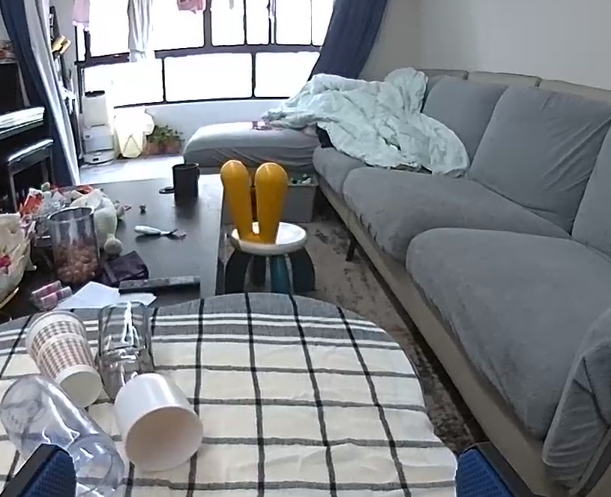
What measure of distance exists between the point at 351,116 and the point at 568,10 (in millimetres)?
1286

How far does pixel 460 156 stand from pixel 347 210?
600 millimetres

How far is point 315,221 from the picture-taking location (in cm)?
251.5

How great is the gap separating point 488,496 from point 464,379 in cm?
94.7

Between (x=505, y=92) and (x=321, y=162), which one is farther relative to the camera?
(x=321, y=162)

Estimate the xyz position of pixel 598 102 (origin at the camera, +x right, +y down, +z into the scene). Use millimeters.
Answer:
(1045, -555, 1353)

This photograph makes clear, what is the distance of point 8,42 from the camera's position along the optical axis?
2.759 meters

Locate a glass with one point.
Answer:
(124, 344)

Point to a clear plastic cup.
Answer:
(61, 438)

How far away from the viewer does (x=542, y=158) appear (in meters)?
1.522

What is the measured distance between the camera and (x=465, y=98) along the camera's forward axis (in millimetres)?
2207

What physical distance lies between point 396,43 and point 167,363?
3.390m

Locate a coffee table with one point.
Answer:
[145,247]

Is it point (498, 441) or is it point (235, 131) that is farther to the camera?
point (235, 131)

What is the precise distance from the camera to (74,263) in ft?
2.777

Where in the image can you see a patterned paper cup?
(64, 352)

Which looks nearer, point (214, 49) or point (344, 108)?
point (344, 108)

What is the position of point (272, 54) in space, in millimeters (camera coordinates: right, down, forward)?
(-307, -2048, 4557)

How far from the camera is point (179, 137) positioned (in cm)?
469.3

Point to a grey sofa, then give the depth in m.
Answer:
[597,251], 1.178 m

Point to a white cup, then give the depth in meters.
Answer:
(158, 420), 0.327 meters

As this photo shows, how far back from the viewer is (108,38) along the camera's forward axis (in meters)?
4.019

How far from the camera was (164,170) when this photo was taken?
3.881m
